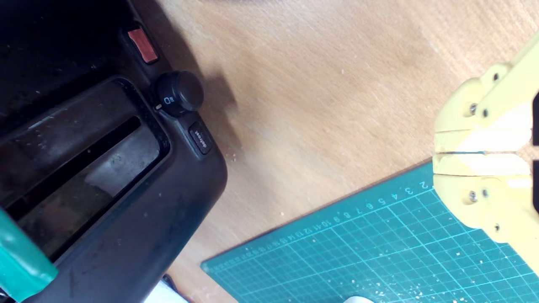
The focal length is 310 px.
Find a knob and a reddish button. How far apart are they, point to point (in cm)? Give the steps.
Knob: at (180, 91), depth: about 25.7 cm
Reddish button: at (137, 35), depth: about 25.4 cm
Offset in the image plane: about 5.5 cm
Depth offset = 25.7 - 25.4 = 0.3 cm
Distance = sqrt(offset in the image plane^2 + depth offset^2) = sqrt(5.5^2 + 0.3^2) = 5.5 cm
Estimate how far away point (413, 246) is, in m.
0.339
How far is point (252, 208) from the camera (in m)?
0.407
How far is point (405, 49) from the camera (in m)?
0.238
